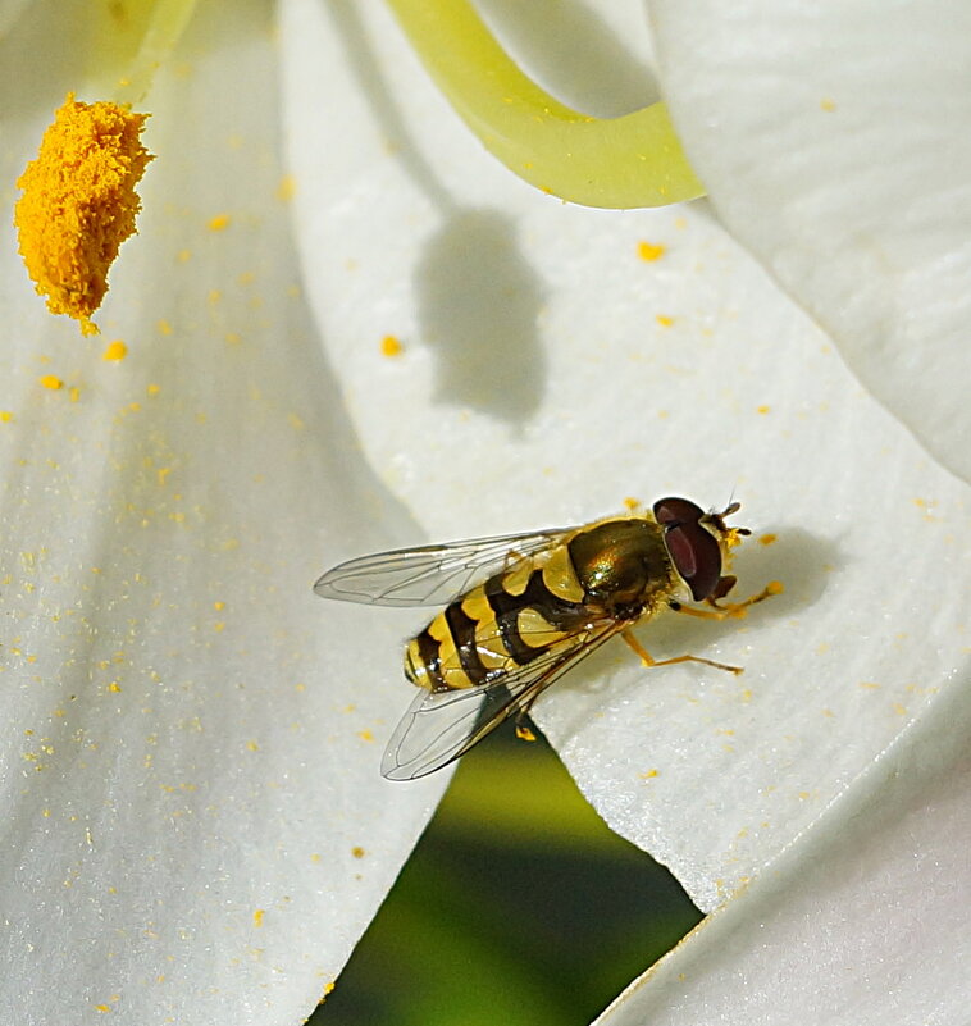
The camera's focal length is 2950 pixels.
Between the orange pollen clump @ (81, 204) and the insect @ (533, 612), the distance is 1.8 cm.
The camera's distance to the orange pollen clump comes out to 8.5 cm.
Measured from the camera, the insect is 9.0 cm away.
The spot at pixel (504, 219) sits 9.2 cm from the camera.
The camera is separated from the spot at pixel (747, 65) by 7.1 cm.
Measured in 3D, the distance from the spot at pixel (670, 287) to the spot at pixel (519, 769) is 2.0 cm.
